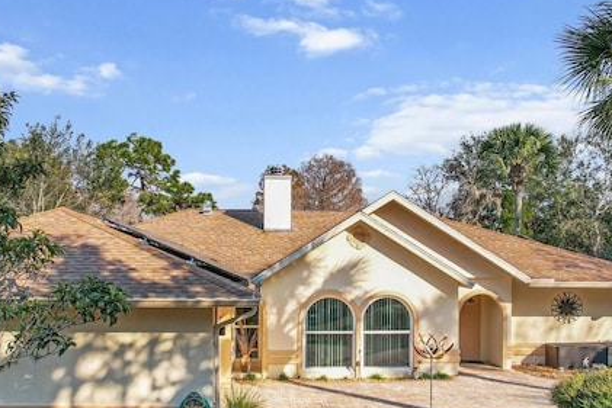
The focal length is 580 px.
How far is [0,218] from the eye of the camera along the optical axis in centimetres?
730

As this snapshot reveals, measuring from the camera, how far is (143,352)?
925 centimetres

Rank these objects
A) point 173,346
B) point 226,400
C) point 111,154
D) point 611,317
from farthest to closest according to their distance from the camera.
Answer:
point 111,154 → point 611,317 → point 226,400 → point 173,346

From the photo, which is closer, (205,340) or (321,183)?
(205,340)

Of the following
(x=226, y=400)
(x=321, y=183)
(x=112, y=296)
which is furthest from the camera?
(x=321, y=183)

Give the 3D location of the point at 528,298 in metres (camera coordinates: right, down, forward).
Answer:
(7.12, 3.02, 17.83)

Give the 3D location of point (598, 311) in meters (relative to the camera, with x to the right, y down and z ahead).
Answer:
(9.45, 3.47, 17.81)

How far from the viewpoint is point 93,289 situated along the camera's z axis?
7465mm

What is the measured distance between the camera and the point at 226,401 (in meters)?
11.1

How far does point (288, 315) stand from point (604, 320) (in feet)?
34.0

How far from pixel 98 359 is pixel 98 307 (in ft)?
7.50

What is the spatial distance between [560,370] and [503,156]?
1573cm

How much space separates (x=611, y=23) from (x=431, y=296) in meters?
8.58

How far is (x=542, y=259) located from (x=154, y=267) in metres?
13.6

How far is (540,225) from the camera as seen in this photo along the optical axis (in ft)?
120

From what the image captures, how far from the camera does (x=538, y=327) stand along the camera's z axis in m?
17.8

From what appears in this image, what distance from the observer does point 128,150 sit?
132 feet

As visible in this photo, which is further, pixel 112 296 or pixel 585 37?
pixel 585 37

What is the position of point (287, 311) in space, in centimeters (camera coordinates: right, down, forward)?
(-50, 294, 1571)

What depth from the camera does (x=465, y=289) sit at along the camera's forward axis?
1720 cm

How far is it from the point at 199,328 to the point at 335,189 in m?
39.2

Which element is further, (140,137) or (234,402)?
(140,137)

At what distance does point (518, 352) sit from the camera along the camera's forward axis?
17.8 m
